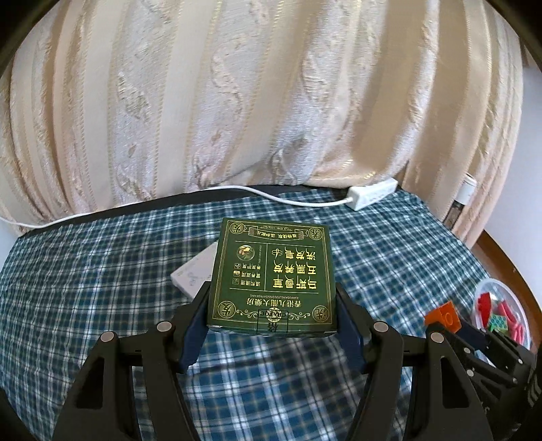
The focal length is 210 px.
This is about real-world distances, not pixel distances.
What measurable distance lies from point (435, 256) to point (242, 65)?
1.636 feet

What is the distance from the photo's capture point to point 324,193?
454 mm

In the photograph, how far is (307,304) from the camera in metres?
0.099

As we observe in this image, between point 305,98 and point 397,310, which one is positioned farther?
point 305,98

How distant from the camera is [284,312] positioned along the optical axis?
0.095 metres

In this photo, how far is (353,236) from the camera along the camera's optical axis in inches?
13.70

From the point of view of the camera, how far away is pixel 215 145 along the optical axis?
0.357 meters

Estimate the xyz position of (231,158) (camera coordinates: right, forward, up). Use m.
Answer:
(-0.076, 0.374, 0.135)

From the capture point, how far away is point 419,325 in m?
0.213

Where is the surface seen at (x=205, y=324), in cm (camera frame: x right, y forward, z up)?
(-3.2, 9.1, -4.6)

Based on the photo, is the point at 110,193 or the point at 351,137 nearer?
the point at 110,193

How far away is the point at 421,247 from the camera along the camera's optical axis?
0.335 metres

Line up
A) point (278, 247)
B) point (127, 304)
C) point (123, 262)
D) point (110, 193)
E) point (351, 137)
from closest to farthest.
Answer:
point (278, 247) < point (127, 304) < point (123, 262) < point (110, 193) < point (351, 137)

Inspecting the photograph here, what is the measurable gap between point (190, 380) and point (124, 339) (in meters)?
0.144

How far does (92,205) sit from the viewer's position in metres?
0.345

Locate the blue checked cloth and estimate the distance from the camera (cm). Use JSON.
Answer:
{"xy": [102, 288], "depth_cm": 22.2}

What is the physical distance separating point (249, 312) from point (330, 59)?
13.59 inches

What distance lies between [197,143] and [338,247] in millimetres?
308
